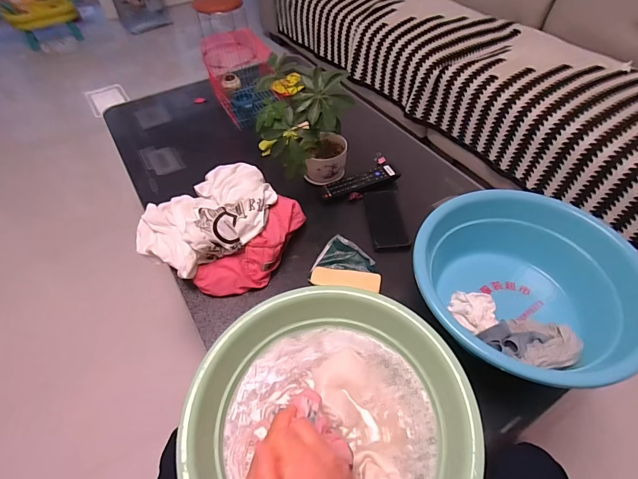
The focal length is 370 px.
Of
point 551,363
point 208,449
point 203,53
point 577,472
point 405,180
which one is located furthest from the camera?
point 203,53

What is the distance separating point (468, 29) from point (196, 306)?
1567mm

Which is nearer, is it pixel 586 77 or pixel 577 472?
pixel 586 77

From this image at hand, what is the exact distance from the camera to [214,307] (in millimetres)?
687

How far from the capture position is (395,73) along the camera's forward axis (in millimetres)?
1558

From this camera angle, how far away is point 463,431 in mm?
433

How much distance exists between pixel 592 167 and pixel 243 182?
0.989 meters

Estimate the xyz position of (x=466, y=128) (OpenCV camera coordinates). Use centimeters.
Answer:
(55.1, -41.6, 136.1)

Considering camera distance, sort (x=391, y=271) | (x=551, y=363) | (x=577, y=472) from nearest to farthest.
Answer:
(x=551, y=363)
(x=391, y=271)
(x=577, y=472)

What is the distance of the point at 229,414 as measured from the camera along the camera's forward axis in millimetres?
503

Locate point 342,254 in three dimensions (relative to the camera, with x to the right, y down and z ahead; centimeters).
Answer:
(4.6, 3.0, 72.7)

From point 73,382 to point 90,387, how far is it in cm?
8.5

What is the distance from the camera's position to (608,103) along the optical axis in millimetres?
1083

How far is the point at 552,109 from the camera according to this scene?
1.129 metres

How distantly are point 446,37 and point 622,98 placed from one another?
27.26 inches

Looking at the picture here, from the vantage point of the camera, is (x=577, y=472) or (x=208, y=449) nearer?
(x=208, y=449)

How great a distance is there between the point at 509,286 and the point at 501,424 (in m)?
0.252

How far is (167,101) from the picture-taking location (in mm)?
1128

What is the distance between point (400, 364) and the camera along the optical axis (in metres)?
0.536

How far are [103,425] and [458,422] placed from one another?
1.938m

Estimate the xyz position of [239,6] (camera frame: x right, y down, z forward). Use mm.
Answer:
(-477, -1400, 2205)

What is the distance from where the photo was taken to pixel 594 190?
1.057 meters

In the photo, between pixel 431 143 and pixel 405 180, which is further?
pixel 431 143
